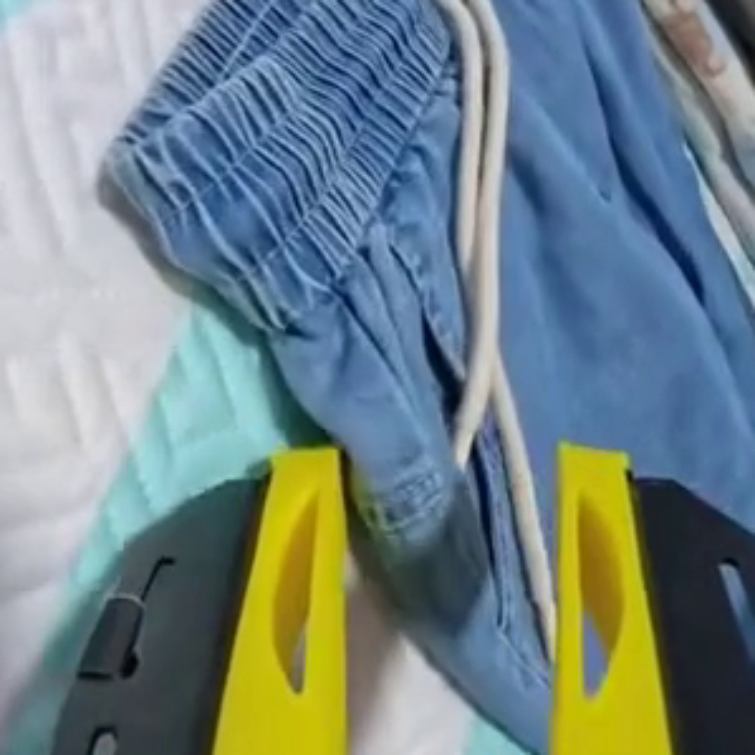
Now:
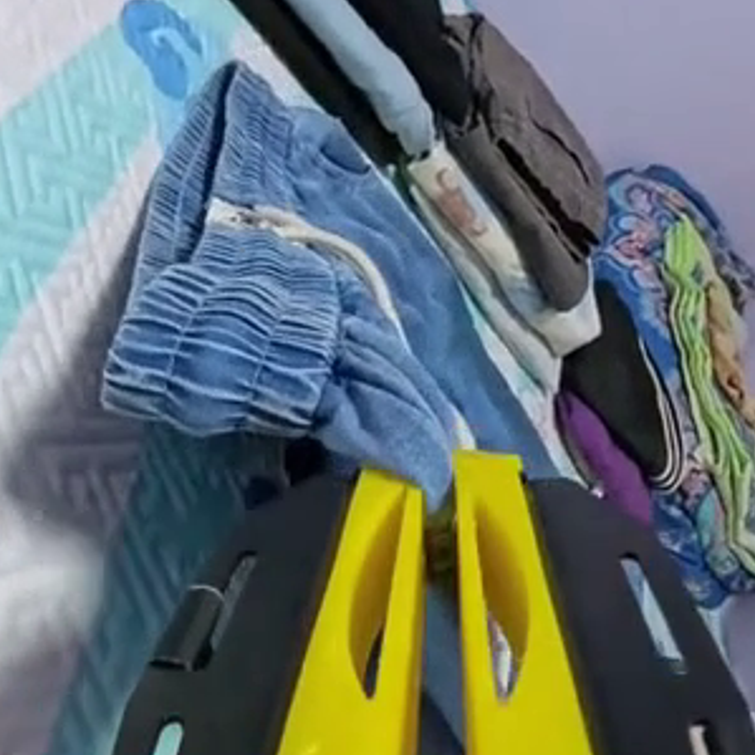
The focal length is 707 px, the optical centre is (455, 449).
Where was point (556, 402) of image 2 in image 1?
out of view
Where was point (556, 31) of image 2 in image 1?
out of view
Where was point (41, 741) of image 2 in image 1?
out of view
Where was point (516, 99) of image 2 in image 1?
out of view
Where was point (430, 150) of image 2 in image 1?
out of view
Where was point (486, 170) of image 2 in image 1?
out of view
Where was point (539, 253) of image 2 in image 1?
out of view
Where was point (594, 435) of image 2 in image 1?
out of view
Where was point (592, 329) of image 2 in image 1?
out of view
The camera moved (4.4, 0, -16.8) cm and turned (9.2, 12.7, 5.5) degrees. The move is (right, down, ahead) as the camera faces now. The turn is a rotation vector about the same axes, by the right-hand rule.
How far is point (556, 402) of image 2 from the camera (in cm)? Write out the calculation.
Match in image 1: out of view, so can't triangulate
Estimated depth ≈ 105.5 cm
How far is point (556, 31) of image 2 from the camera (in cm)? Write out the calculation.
Match in image 1: out of view, so can't triangulate
Estimated depth ≈ 168.2 cm
